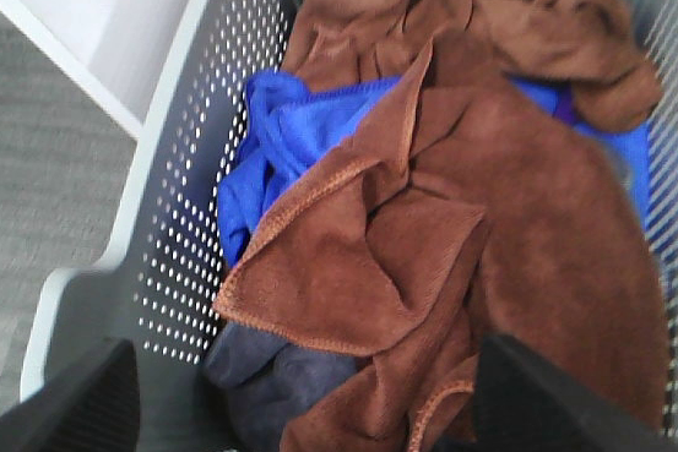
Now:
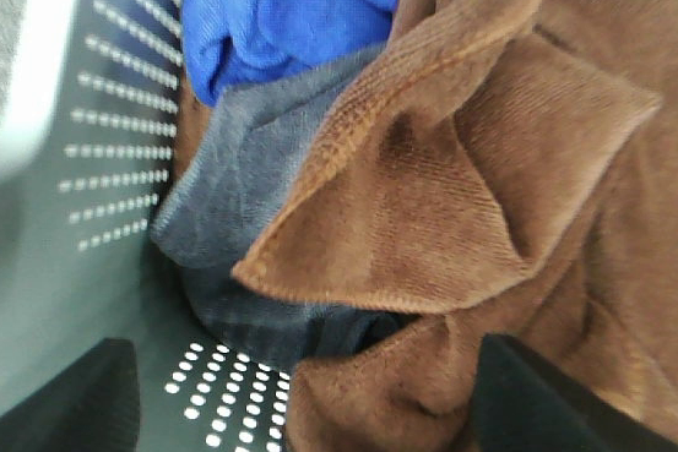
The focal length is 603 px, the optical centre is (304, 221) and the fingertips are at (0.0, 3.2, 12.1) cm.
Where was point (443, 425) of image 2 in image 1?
[382, 445]
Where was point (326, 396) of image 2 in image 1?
[302, 434]
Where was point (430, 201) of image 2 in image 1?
[347, 281]
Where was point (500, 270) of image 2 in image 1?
[397, 318]
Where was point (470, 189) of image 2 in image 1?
[371, 270]
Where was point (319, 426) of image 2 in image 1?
out of view
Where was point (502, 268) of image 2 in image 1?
[397, 317]
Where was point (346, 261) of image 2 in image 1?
[289, 311]
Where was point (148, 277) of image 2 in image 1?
[203, 404]
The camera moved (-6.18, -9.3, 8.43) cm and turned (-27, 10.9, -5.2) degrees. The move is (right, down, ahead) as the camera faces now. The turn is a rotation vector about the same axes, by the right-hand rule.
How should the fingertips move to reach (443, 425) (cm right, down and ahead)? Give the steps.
Same point in image 1: (382, 445)
Lens distortion: small
Corrected for the turn = (382, 445) rotated by (27, -10.9, 5.2) degrees = (257, 151)
Shift in y = 151 − 425 = -274 px
Pixels from centre = 151 − 221 = -70 px
Depth = (focal length × move down − pixels from centre × move ahead) ÷ shift = (603 × (-9.3) − (-70) × 8.43) ÷ (-274) = (-5607.9 − (-590.1)) ÷ (-274) = -5017.8 ÷ (-274) = 18.3 cm
Right of the camera = (x − centre x) × depth ÷ focal length = (443 − 304) × 18.3 ÷ 603 = 4.2 cm
Down from the camera = (y − centre y) × depth ÷ focal length = (425 − 221) × 18.3 ÷ 603 = 6.2 cm
From the fingertips = (right, down, depth) − fingertips = (4.2, 6.2, 18.3) − (0.0, 3.2, 12.1) = (4.2, 3.0, 6.2) cm
Between the fingers? no
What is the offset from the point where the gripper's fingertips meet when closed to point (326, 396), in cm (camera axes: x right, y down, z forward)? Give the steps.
Same point in image 1: (302, 434)
Lens distortion: small
Corrected for the turn = (302, 434) rotated by (27, -10.9, 5.2) degrees = (181, 136)
Shift in y = 136 − 396 = -260 px
Pixels from centre = 136 − 221 = -85 px
Depth = (focal length × move down − pixels from centre × move ahead) ÷ shift = (603 × (-9.3) − (-85) × 8.43) ÷ (-260) = (-5607.9 − (-716.55)) ÷ (-260) = -4891.35 ÷ (-260) = 18.8 cm
Right of the camera = (x − centre x) × depth ÷ focal length = (326 − 304) × 18.8 ÷ 603 = 0.7 cm
Down from the camera = (y − centre y) × depth ÷ focal length = (396 − 221) × 18.8 ÷ 603 = 5.5 cm
From the fingertips = (right, down, depth) − fingertips = (0.7, 5.5, 18.8) − (0.0, 3.2, 12.1) = (0.7, 2.3, 6.7) cm
Between the fingers? no
